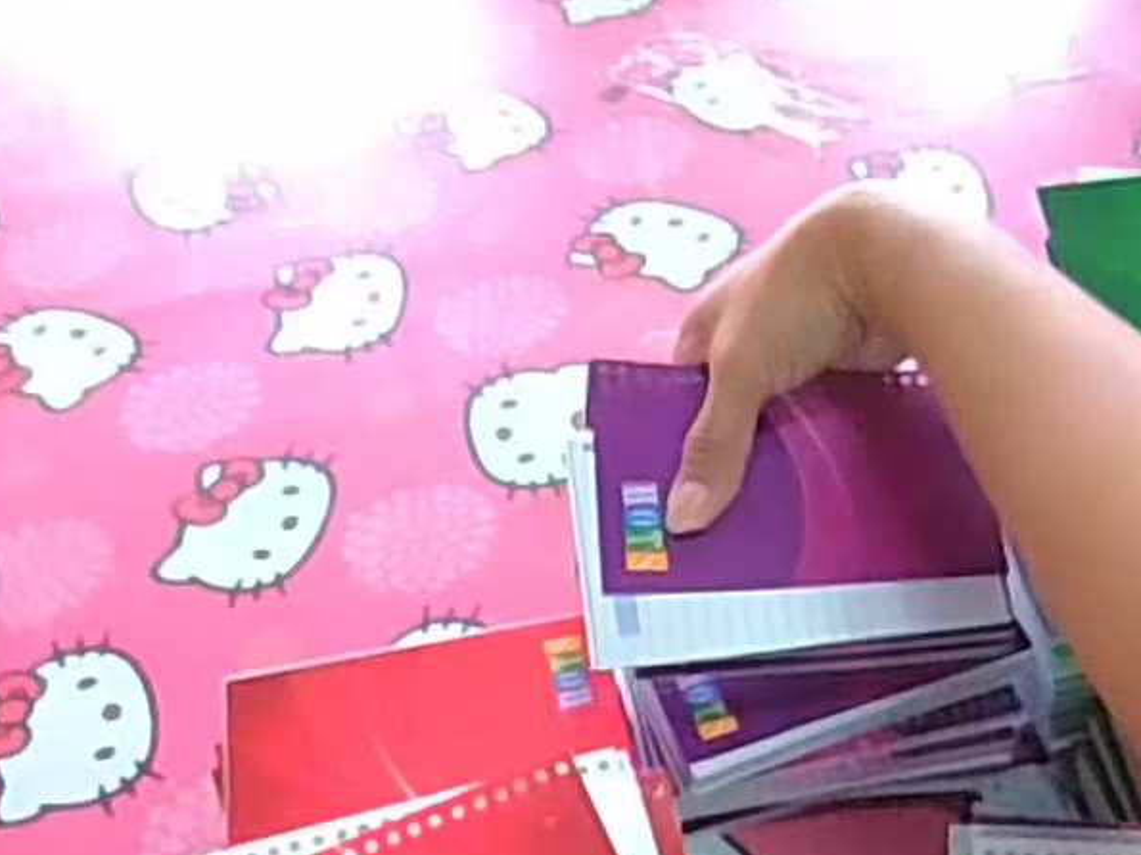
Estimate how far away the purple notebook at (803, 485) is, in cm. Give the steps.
Opposite edges: (596, 499), (988, 501)
True span ≈ 12.8 cm
Apparent span = √((988 - 596)² + (501 - 499)²) = 392 px
Focal length ≈ 1370 px
Distance = focal length · true span / apparent span = 1370 · 12.8 / 392 = 44.7 cm
